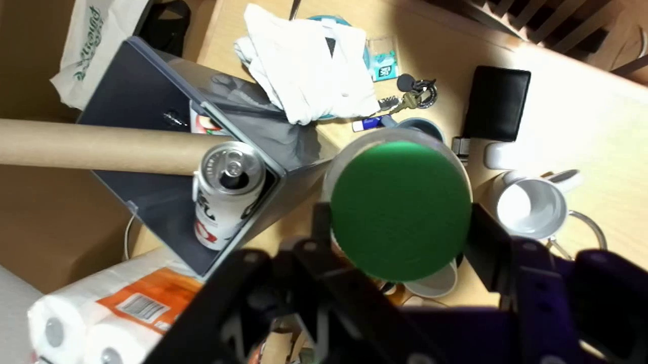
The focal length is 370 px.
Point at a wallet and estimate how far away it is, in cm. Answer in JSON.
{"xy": [498, 104], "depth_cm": 58.4}
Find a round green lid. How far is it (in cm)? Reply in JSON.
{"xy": [400, 210], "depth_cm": 15.8}
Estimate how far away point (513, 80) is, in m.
0.57
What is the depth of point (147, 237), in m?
0.88
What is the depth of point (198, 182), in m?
0.31
